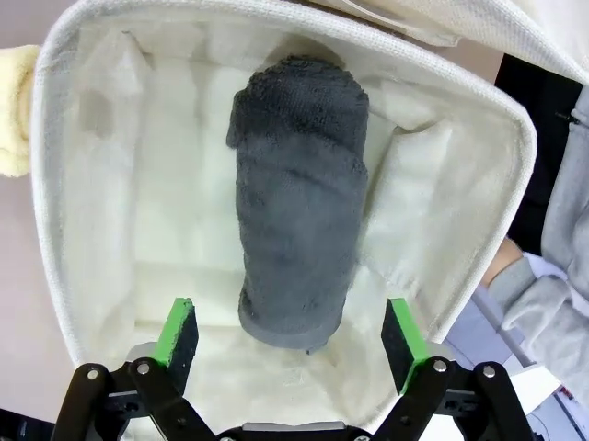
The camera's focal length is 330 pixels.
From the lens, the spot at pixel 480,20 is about 9.4 cm away.
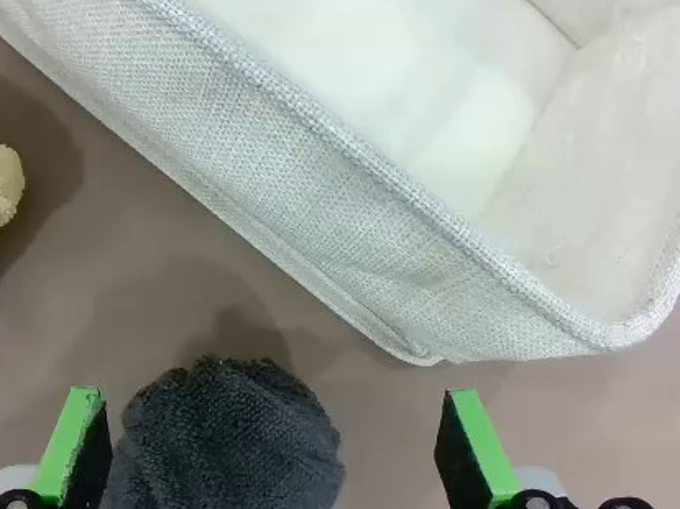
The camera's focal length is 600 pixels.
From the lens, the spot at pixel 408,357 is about 25.4 cm away.
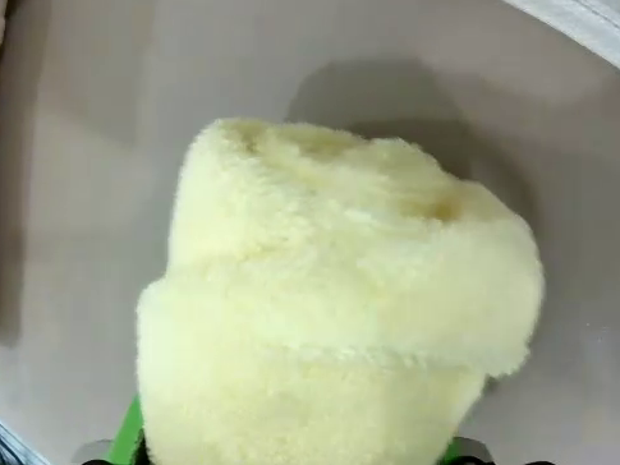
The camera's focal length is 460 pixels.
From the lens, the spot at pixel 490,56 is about 10.8 cm away.
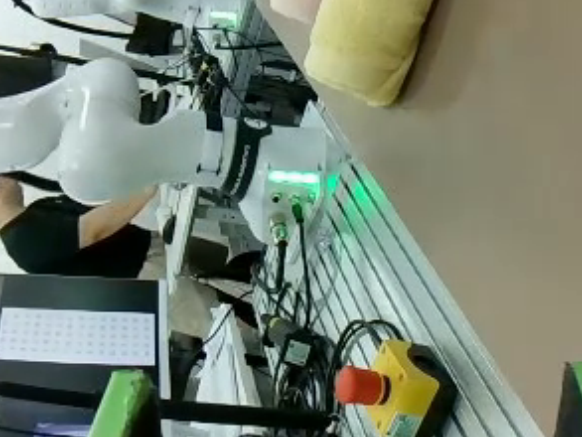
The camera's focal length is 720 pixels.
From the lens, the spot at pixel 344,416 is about 89.3 cm away.
